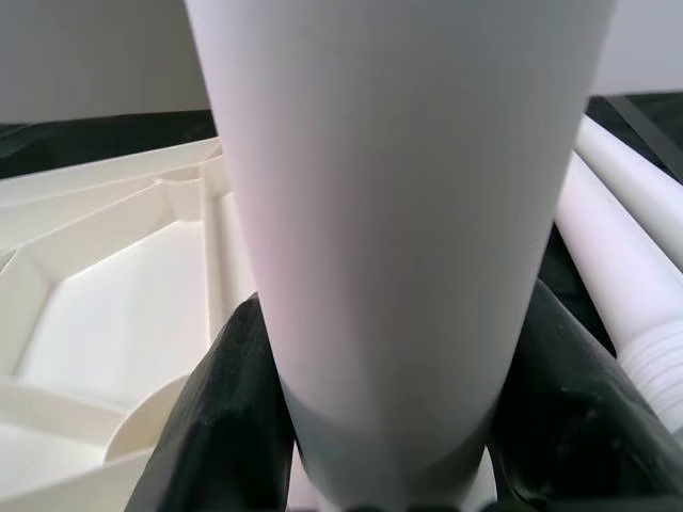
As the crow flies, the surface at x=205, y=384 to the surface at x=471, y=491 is 1.9in.
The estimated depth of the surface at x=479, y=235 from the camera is 2.1in.
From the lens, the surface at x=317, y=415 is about 2.4in away.
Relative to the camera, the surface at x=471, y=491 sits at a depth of 2.8in.
